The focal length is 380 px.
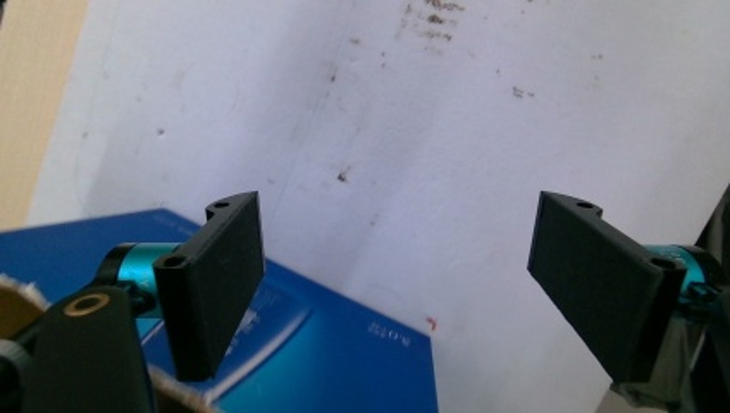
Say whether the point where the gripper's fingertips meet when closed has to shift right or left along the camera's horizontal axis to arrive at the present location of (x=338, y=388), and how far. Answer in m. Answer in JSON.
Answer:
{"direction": "left", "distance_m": 0.023}

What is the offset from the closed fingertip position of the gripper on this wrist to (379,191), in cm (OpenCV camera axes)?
(0.2, -1.9, 17.8)

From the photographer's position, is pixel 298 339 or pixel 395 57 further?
pixel 395 57

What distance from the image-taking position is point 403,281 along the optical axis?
298 mm

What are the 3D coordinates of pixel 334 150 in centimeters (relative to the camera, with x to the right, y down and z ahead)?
(-2.4, -4.4, 29.2)

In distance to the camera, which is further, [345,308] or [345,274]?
[345,274]

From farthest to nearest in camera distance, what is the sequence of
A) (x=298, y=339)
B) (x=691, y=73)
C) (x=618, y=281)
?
1. (x=691, y=73)
2. (x=298, y=339)
3. (x=618, y=281)

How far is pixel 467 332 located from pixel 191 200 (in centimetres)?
24.9

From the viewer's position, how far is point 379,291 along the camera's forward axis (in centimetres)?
30.1

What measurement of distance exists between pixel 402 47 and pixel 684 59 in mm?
197

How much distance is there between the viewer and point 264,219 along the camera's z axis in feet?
1.000

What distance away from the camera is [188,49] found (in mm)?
296

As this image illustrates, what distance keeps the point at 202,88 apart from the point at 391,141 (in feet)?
0.517

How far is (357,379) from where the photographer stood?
202 millimetres

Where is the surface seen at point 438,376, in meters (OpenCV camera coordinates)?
(0.060, 0.139, 0.304)

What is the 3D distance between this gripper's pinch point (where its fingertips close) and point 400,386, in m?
0.139

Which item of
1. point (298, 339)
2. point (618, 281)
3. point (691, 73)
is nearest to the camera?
point (618, 281)

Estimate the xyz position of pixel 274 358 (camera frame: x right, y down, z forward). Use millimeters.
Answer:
(-46, 77, 187)

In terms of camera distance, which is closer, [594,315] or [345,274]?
[594,315]

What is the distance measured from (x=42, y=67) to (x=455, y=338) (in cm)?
42.8

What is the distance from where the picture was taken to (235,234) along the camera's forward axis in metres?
0.089

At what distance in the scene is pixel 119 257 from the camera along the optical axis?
78mm

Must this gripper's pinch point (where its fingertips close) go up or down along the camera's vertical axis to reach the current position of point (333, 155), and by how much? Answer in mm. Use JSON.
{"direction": "up", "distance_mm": 47}

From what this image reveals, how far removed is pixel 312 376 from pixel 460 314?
14.9 cm

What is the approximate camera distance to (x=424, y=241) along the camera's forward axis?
29.2cm

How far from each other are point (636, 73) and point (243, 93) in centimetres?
29.0

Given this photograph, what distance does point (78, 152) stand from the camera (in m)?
0.316
